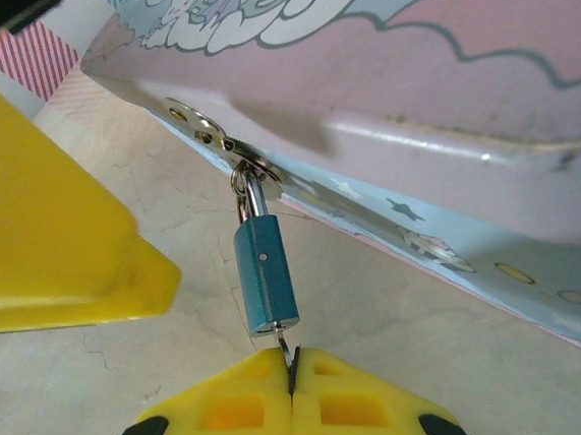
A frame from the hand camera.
[request] Depth to the spot at pixel (39,343), please.
a) 22.3 cm
b) 35.9 cm
c) 13.9 cm
[reply] a) 22.3 cm
[request] How far off is the spot at pixel (167,134) from whoever took this picture?
a) 15.5 cm
b) 9.5 cm
c) 5.8 cm
d) 25.4 cm
[reply] d) 25.4 cm
[request] Is the spot at pixel (546,389) nearer the camera than the spot at pixel (404,330), or is it the reverse?
a) the spot at pixel (404,330)
b) the spot at pixel (546,389)
[reply] b) the spot at pixel (546,389)
[request] What's the z-distance of the spot at pixel (245,425) from the camera?
a) 31.7 cm
b) 15.2 cm
c) 7.3 cm
d) 66.3 cm
[reply] c) 7.3 cm
